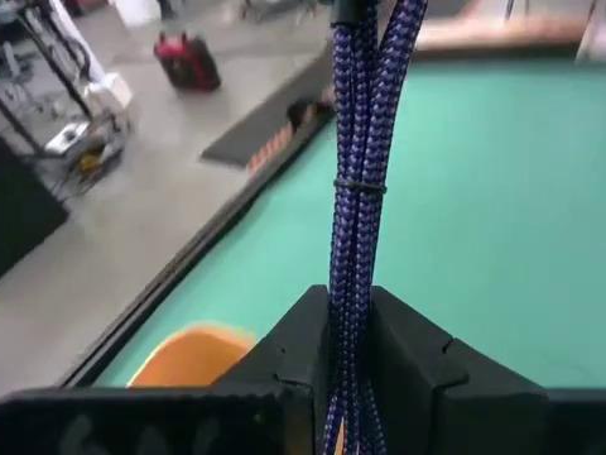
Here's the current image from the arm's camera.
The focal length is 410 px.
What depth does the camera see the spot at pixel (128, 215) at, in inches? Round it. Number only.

90

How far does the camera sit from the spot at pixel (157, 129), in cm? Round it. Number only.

304

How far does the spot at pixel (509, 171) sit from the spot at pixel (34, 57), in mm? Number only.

4349

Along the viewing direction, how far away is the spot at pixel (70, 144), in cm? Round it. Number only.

289

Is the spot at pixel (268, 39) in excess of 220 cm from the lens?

Yep.

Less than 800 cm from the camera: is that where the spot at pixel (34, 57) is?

Yep.

